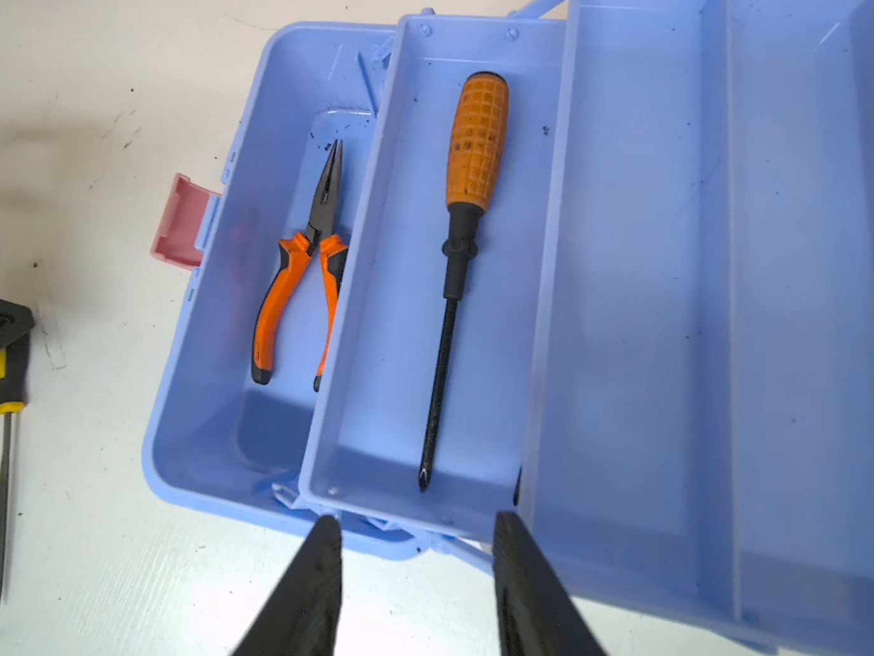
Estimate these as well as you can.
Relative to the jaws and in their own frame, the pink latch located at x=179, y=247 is 13.4 centimeters left, 0.1 centimeters up and 17.3 centimeters forward.
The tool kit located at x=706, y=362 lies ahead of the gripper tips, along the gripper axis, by 6.2 centimeters.
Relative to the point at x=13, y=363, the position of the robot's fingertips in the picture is lower.
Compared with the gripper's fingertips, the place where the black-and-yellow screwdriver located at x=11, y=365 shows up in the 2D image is higher.
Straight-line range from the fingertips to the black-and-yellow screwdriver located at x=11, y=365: 36.9 centimeters.
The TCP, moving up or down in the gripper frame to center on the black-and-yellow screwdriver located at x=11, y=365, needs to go 9.5 centimeters down.
